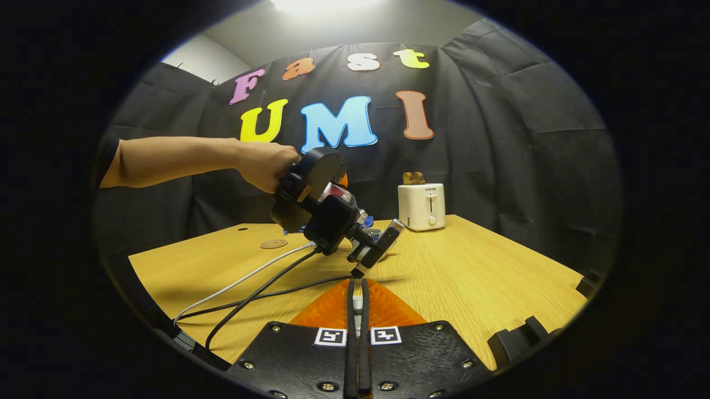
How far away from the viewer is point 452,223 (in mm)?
596

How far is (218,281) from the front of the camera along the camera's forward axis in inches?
9.80

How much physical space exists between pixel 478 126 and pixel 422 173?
41.8 centimetres

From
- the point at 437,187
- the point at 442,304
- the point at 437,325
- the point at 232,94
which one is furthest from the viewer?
the point at 232,94

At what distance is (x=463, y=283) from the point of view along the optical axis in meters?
0.215

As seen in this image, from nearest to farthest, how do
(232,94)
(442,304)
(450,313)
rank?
1. (450,313)
2. (442,304)
3. (232,94)

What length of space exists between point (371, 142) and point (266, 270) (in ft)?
2.250

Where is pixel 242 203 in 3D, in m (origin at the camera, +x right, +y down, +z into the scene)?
(-0.619, -0.004, 0.823)

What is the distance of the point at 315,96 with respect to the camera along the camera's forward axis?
745 millimetres

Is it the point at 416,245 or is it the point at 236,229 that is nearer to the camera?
the point at 416,245

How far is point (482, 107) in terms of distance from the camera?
58.5 cm

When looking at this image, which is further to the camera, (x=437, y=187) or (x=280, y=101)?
(x=280, y=101)

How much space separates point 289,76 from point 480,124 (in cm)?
110.2

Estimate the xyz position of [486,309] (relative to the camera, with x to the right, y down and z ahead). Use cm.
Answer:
(16.2, 15.0, 13.7)

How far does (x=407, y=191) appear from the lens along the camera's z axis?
0.572m

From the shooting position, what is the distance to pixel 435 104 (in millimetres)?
701

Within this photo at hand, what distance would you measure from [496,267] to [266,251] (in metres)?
0.567

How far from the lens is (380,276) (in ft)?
0.967

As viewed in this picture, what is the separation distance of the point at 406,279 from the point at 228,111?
1.321 m

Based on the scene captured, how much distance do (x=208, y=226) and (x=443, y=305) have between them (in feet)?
3.921

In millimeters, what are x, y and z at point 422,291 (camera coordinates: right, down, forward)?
(100, 150, 223)

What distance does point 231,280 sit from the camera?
10.40 inches
